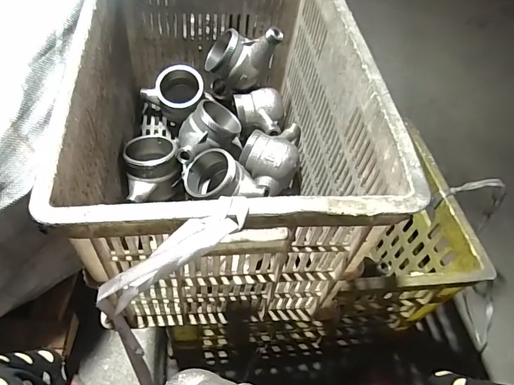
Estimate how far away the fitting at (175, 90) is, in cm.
70.5
